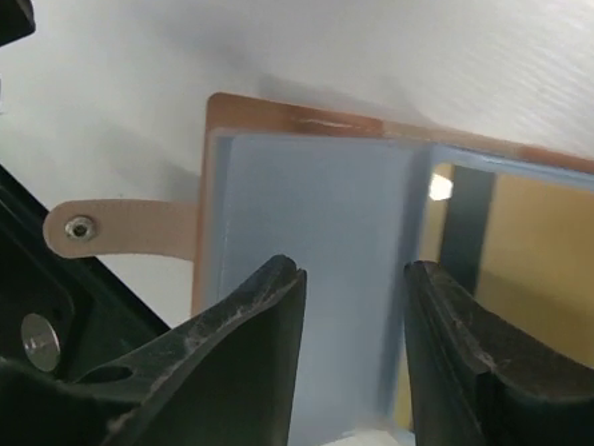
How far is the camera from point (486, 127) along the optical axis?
165 millimetres

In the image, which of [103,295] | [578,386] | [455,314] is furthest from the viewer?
[103,295]

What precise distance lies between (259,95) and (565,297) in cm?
12.4

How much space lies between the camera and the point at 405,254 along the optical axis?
7.13 inches

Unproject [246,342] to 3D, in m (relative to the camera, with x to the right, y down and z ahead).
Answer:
(-0.007, 0.018, 0.091)

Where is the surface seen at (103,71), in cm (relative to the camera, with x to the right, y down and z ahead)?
(-8.2, -6.5, 25.5)

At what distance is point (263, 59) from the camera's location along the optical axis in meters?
0.206

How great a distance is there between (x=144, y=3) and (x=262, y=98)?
0.069 metres

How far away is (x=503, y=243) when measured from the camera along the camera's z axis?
0.158 metres

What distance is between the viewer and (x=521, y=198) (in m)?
0.154

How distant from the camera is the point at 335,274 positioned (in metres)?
0.185

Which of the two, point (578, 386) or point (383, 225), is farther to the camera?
point (383, 225)

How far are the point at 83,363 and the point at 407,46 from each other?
0.223m

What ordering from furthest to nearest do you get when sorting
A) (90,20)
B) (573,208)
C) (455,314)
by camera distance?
(90,20), (573,208), (455,314)

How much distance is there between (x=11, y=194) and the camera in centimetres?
30.8

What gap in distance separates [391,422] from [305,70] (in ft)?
0.413

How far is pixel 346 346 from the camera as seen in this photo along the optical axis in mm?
193

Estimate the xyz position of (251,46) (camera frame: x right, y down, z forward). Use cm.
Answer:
(-1.6, -6.4, 20.8)

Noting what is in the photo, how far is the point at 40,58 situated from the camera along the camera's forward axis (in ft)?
0.914

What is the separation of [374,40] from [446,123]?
3.6 cm

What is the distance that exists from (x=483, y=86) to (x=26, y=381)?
0.154 metres

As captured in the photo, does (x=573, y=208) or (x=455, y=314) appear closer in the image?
(x=455, y=314)

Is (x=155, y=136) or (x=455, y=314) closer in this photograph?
(x=455, y=314)
